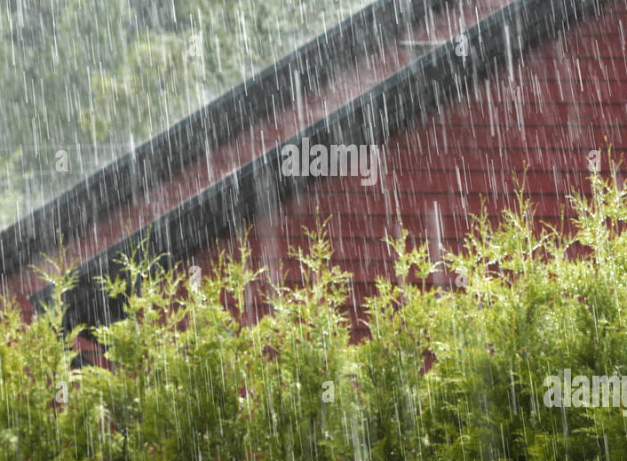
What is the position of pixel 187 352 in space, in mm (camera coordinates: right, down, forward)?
(-695, 673, 11890)

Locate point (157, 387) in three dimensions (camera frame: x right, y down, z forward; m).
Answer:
(-0.85, 0.86, 11.79)

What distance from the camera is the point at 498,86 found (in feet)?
62.6

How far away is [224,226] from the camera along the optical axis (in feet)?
57.0

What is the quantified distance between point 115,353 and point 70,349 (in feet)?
3.05

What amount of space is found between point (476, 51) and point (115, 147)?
3597cm

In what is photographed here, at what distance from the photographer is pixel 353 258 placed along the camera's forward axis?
18.3m

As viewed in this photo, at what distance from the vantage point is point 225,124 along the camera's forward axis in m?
25.7

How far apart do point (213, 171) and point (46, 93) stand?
33447 mm

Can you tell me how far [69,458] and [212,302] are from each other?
121cm

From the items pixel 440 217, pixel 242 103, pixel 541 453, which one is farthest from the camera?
pixel 242 103

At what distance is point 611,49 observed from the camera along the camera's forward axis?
19.5m

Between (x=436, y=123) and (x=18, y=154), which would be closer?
(x=436, y=123)

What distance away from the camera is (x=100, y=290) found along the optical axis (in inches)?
606

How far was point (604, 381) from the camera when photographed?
35.2ft

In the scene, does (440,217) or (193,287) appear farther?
(440,217)

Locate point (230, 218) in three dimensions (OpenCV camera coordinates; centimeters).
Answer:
(-67, -10, 1726)

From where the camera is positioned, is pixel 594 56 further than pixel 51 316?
Yes

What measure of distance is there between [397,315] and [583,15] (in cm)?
820

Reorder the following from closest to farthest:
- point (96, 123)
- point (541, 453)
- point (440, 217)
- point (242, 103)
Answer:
point (541, 453)
point (440, 217)
point (242, 103)
point (96, 123)

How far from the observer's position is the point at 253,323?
18.3 metres

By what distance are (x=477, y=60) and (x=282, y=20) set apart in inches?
1137

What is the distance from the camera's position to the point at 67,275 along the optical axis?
1338 centimetres
